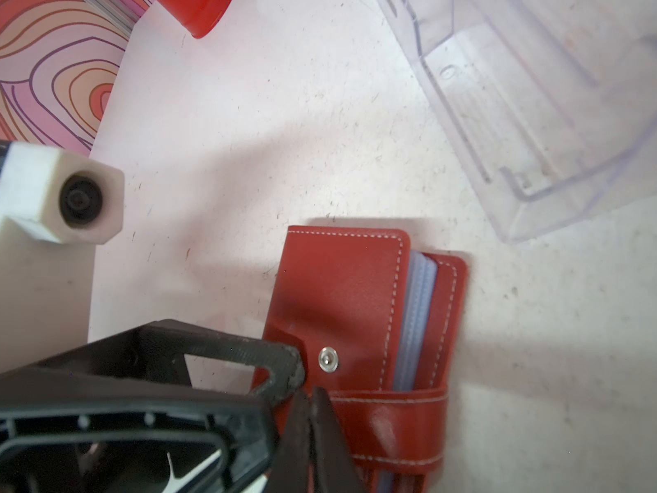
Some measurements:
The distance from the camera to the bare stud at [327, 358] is 11cm.
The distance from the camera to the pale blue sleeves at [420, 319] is 10cm.
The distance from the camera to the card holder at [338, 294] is 12cm.
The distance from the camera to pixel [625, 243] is 9cm.
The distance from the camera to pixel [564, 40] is 11cm.
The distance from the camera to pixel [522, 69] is 12cm.
